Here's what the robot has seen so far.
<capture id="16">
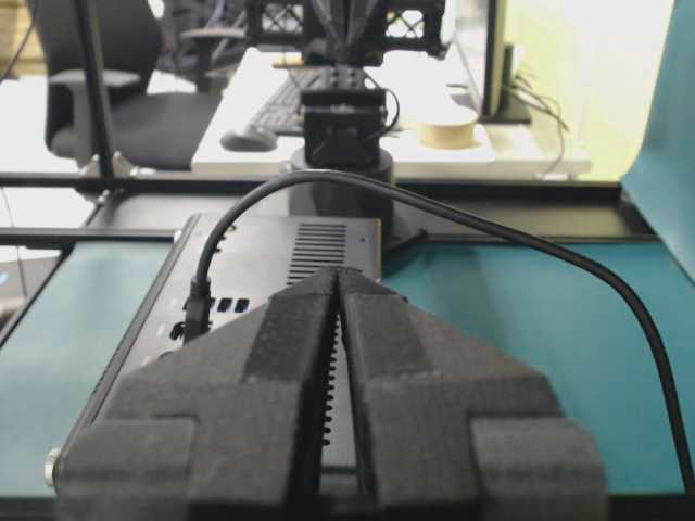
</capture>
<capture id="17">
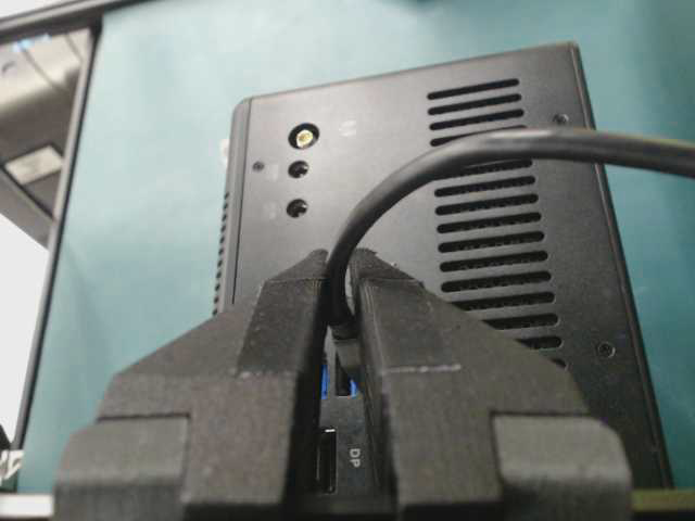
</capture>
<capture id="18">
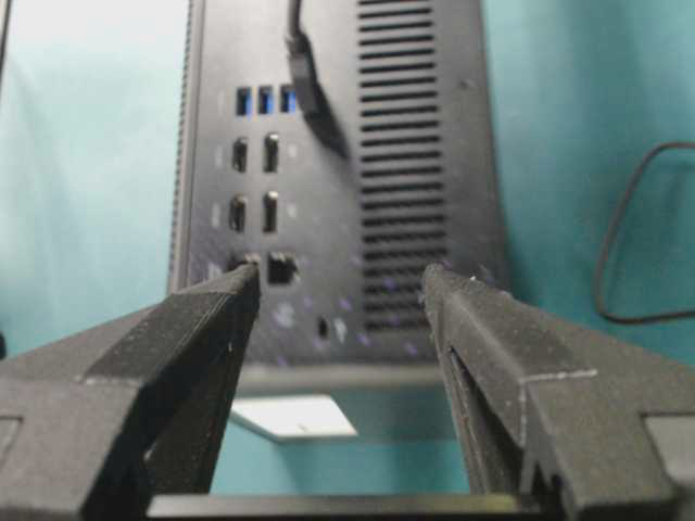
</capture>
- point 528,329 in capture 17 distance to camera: 18 cm.
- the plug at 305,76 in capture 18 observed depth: 24 cm.
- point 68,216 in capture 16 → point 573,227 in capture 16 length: 52 cm.
